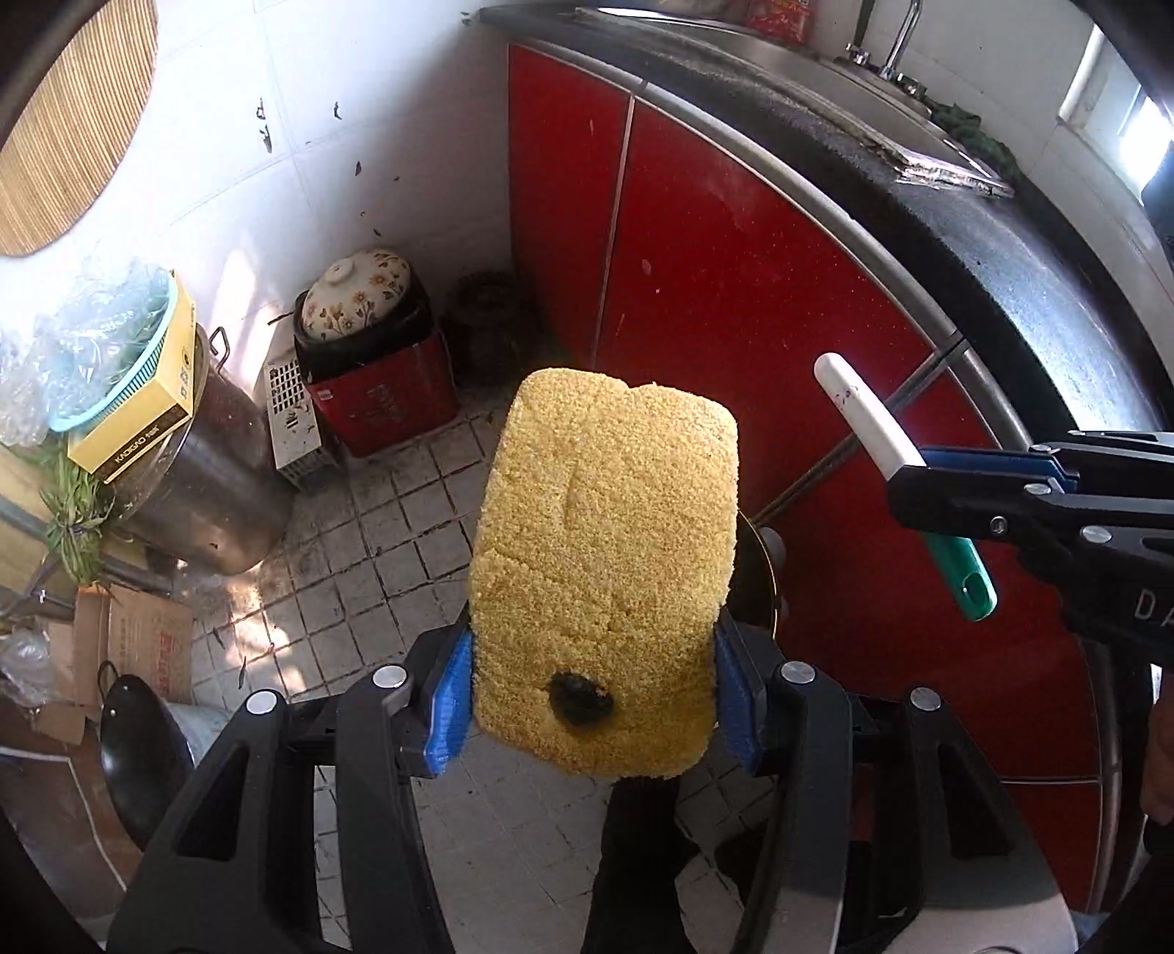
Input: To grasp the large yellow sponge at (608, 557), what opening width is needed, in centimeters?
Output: 6.0 cm
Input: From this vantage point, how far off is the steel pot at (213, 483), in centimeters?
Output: 58.6 cm
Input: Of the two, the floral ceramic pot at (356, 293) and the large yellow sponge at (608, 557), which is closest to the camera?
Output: the large yellow sponge
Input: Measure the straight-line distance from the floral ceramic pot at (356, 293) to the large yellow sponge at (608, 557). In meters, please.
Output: 0.767 m
